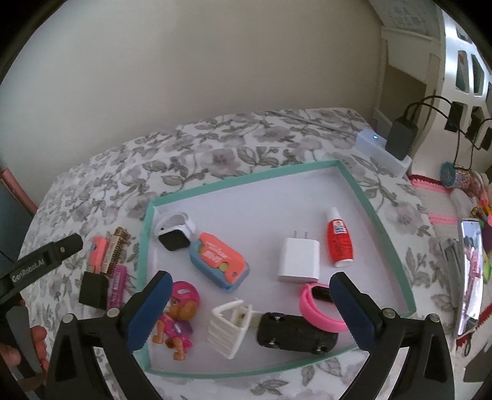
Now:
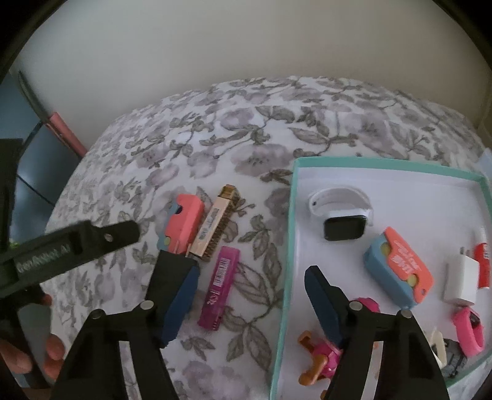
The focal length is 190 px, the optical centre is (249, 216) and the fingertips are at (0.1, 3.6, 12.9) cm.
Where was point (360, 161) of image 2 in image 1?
[197, 190]
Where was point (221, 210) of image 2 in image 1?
[115, 243]
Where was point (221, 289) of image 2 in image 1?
[117, 291]
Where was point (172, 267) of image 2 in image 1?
[92, 281]
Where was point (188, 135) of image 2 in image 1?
[103, 194]
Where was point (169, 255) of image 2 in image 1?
[90, 274]
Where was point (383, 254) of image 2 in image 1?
[198, 252]
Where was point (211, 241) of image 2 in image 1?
[111, 263]
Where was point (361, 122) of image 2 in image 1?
[212, 157]
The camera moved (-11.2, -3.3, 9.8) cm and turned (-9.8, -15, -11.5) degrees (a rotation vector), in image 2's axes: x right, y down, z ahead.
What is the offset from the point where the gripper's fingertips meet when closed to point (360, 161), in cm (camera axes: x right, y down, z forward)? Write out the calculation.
Match in image 1: (197, 190)
Lens distortion: too large to triangulate
Estimated depth ≈ 16.1 cm
Right of the camera ≈ 11.2 cm
Down from the camera ≈ -5.6 cm
From the fingertips = (right, down, depth) − fingertips = (11.2, -5.6, 16.1) − (0.1, 3.6, 12.9) = (11.1, -9.2, 3.2) cm
Between the fingers? no
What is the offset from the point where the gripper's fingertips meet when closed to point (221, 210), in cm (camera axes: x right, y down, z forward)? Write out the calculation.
Match in image 1: (115, 243)
Lens distortion: too large to triangulate
Estimated depth ≈ 18.6 cm
Right of the camera = (x − centre x) × depth / focal length = (221 − 249) × 18.6 / 190 = -2.7 cm
Down from the camera = (y − centre y) × depth / focal length = (210 − 216) × 18.6 / 190 = -0.6 cm
From the fingertips = (right, down, depth) − fingertips = (-2.7, -0.6, 18.6) − (0.1, 3.6, 12.9) = (-2.8, -4.2, 5.7) cm
Between the fingers? no
